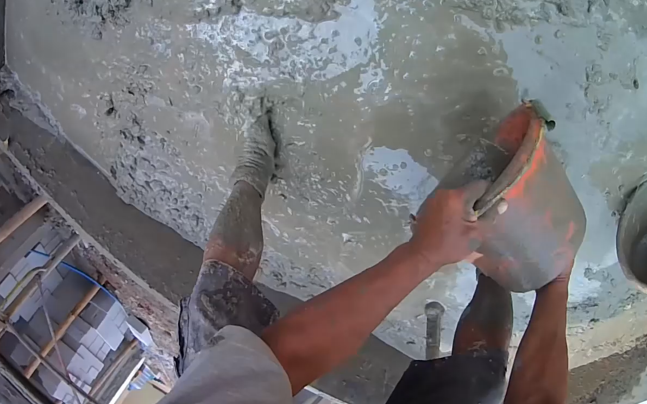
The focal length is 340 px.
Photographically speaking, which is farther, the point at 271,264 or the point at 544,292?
the point at 271,264

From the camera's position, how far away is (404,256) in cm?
35.3

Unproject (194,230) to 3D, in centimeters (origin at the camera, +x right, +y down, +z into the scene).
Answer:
(-36.9, 8.5, 91.3)

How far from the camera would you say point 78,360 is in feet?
5.848

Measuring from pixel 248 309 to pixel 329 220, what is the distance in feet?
1.264

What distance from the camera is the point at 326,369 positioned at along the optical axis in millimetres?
328

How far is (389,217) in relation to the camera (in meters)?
0.771

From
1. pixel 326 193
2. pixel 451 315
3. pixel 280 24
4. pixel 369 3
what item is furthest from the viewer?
pixel 451 315

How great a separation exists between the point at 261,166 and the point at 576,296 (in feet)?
3.117

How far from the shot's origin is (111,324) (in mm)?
2104

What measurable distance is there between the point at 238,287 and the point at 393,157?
39.5cm

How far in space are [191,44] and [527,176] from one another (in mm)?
626

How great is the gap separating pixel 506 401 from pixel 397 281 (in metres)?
0.244

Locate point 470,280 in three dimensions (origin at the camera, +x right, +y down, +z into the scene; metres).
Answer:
(0.379, 0.206, 0.791)

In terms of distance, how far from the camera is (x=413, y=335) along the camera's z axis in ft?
3.312

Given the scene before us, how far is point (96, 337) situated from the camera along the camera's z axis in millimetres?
1935

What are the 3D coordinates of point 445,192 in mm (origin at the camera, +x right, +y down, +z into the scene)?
(134, -8, 351)

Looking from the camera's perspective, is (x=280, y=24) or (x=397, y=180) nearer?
(x=280, y=24)

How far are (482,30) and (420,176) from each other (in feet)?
1.065

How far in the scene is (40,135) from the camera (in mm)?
752

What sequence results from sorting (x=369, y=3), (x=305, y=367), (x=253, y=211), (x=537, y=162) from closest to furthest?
(x=305, y=367) < (x=537, y=162) < (x=369, y=3) < (x=253, y=211)

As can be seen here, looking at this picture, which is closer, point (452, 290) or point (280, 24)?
point (280, 24)

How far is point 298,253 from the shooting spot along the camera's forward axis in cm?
93.8
